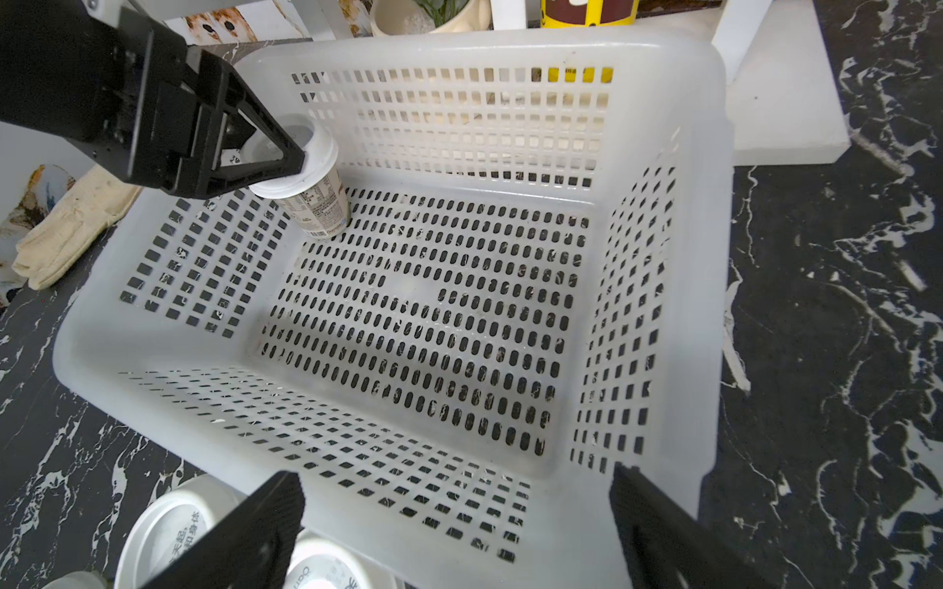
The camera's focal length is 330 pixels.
how far in front of the tool tip is the yogurt cup @ (309, 195), along the approach
Give it in mm. Number only.
Answer:
212
Quick one: fingertip distance to the basket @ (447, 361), in mm? Number only.
Answer:
155
Relative to my fingertips, how far to the side is the yogurt cup @ (309, 195), in mm? Number only. Use signs: + is right.
Answer:
-123
